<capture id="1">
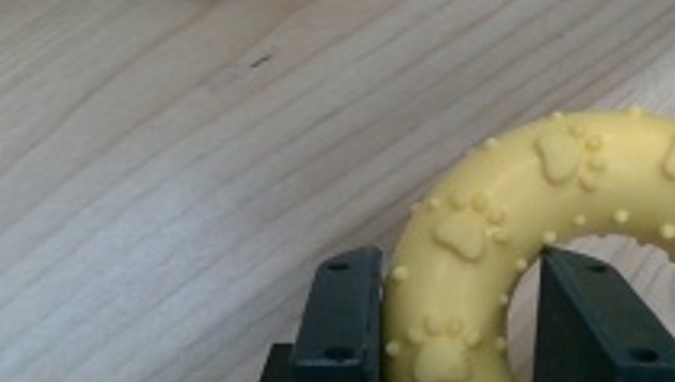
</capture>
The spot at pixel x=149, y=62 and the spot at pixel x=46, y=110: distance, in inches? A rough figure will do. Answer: A string stretched from the spot at pixel x=149, y=62 to the spot at pixel x=46, y=110 would measure 1 inch.
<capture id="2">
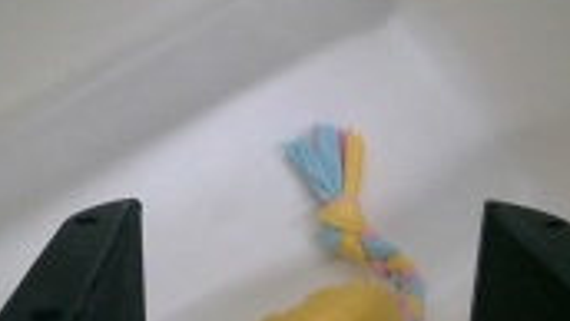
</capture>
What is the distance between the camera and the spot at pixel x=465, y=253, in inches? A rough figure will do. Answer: The distance between the camera and the spot at pixel x=465, y=253 comes out to 12 inches.
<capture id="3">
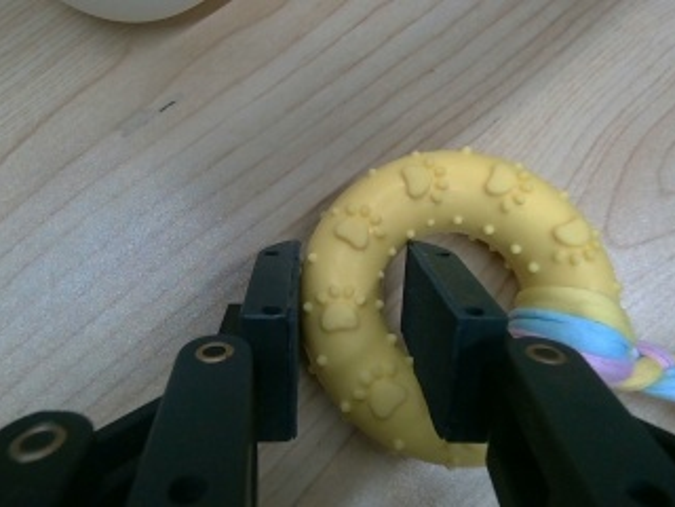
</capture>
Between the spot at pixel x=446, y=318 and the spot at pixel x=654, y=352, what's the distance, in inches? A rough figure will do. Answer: In the real scene, the spot at pixel x=446, y=318 and the spot at pixel x=654, y=352 are separated by 2 inches, point to point.
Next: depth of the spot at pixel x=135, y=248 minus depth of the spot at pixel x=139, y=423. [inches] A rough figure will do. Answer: Taking the spot at pixel x=139, y=423 as the reference, the spot at pixel x=135, y=248 is farther away by 2 inches.
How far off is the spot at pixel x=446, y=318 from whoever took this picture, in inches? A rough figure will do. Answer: In this image, the depth of the spot at pixel x=446, y=318 is roughly 3 inches.
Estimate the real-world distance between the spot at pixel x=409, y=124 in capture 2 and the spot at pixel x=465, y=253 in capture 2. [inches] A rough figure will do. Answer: Between the spot at pixel x=409, y=124 in capture 2 and the spot at pixel x=465, y=253 in capture 2, the distance is 2 inches.
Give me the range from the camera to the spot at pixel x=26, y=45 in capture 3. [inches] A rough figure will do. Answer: From the lens, the spot at pixel x=26, y=45 in capture 3 is about 5 inches away.
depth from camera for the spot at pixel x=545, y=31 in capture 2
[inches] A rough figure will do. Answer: The distance between the lens and the spot at pixel x=545, y=31 in capture 2 is 11 inches.
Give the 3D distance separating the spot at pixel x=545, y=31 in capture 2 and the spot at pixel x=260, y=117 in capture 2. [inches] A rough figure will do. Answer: A string stretched from the spot at pixel x=545, y=31 in capture 2 to the spot at pixel x=260, y=117 in capture 2 would measure 4 inches.
